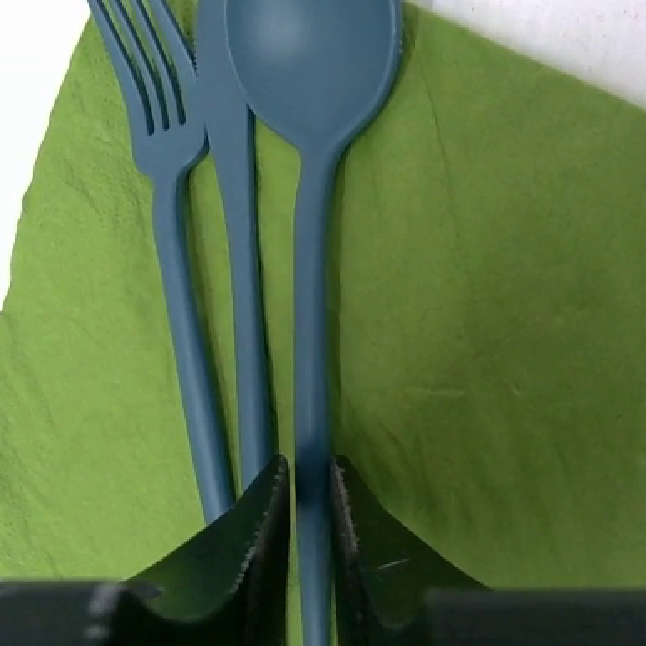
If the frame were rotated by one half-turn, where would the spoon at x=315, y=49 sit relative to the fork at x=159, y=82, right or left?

left

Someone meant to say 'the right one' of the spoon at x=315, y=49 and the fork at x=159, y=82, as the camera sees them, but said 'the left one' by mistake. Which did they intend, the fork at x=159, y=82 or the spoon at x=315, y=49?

the spoon

